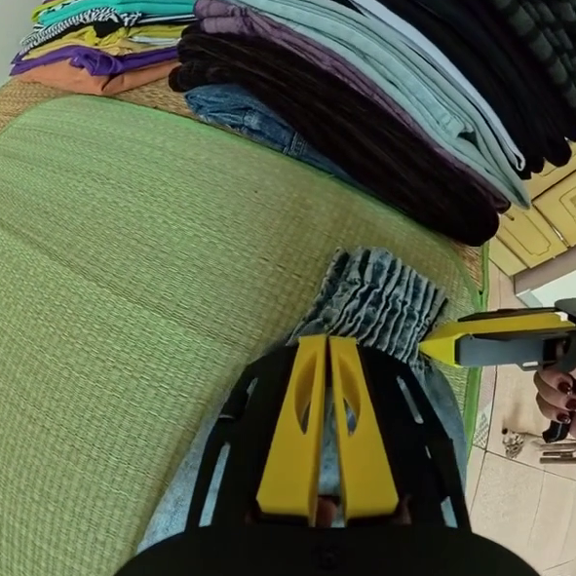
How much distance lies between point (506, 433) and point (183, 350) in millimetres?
1356

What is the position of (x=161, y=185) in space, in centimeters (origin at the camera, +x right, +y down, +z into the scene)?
(-12.3, -10.3, 25.2)

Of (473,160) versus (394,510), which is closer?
(394,510)

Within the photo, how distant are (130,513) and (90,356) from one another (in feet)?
0.374

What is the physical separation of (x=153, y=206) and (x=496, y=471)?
141.9cm

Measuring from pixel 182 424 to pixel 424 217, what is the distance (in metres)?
0.312

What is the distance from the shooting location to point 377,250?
0.228 meters

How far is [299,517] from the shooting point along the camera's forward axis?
0.050 metres

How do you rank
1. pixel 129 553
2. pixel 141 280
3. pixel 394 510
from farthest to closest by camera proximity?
pixel 141 280
pixel 129 553
pixel 394 510

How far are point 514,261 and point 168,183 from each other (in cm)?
163.2

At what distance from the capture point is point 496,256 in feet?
4.091

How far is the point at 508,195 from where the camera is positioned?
0.790 feet

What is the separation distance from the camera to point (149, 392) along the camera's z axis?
0.174 metres

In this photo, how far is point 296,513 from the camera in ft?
0.167

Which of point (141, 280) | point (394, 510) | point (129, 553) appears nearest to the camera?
point (394, 510)

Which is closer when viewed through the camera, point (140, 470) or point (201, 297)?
point (140, 470)

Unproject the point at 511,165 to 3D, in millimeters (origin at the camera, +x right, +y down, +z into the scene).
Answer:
(233, -151, 227)

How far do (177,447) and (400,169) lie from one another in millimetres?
317

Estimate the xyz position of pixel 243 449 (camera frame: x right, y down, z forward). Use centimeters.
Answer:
(-1.4, 4.5, 6.9)

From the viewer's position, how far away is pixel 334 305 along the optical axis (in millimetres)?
217

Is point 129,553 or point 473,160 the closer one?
point 129,553

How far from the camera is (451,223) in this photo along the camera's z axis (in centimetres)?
27.8

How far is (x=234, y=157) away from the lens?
28.8cm
